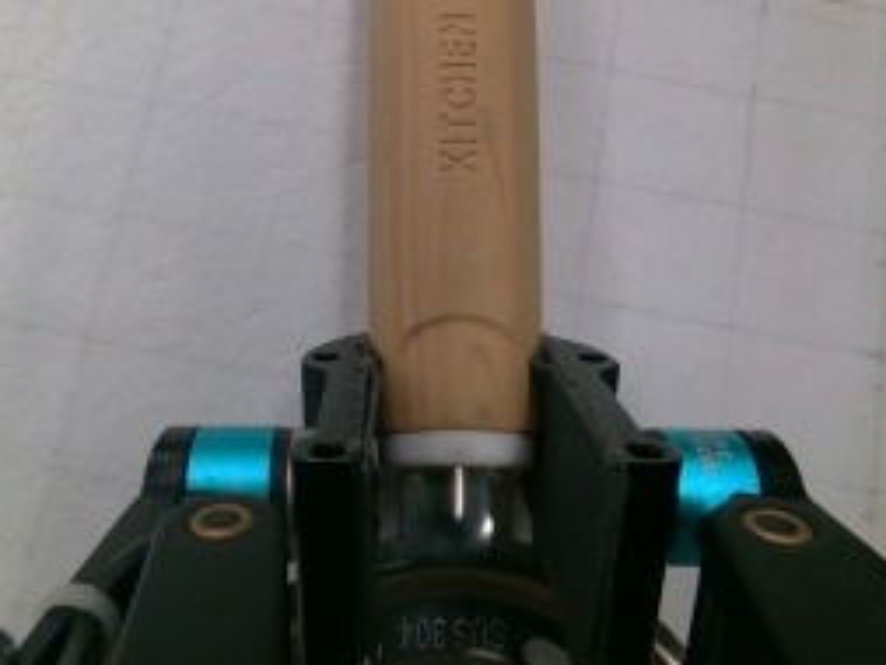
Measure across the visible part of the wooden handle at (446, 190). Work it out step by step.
Physical size ≈ 2.0 cm
Endpoints: (369, 190), (537, 190)
Size in the image = 537 - 369 = 168 px
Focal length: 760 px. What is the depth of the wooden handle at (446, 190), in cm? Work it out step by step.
Distance = focal length × physical size / size in the image = 760 × 2.0 / 168 = 9.0 cm
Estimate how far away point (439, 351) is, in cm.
8.5
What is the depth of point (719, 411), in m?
0.11
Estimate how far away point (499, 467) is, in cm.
8.5
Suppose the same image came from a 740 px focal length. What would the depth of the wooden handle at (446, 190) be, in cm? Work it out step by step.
Distance = focal length × physical size / size in the image = 740 × 2.0 / 168 = 8.8 cm
